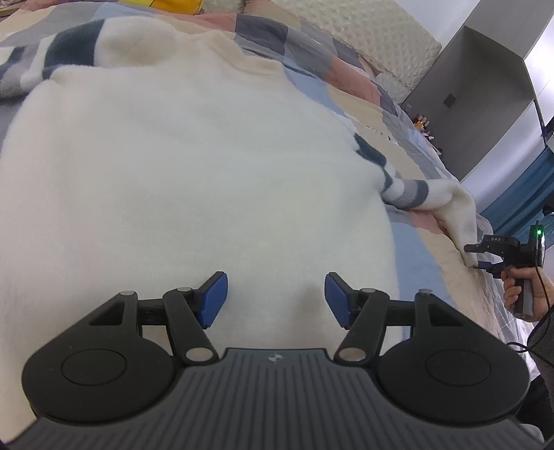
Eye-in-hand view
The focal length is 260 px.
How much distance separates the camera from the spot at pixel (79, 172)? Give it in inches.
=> 5.8
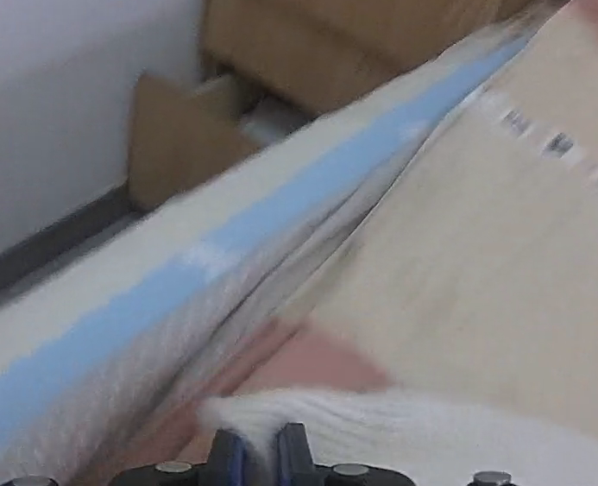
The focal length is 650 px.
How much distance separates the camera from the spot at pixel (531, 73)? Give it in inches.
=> 17.5
